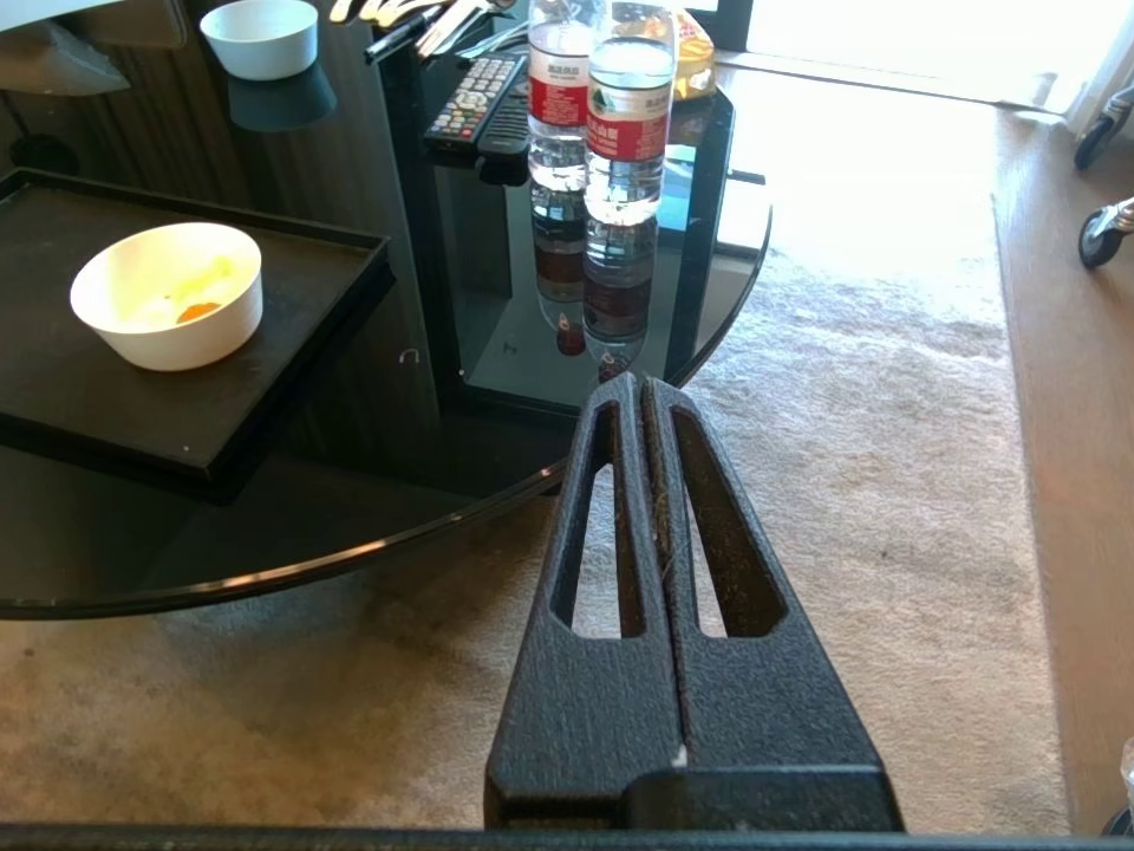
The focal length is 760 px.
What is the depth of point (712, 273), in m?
0.577
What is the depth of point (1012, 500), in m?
0.980
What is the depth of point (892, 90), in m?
1.714
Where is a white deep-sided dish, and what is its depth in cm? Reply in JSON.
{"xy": [149, 267], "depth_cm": 52.7}
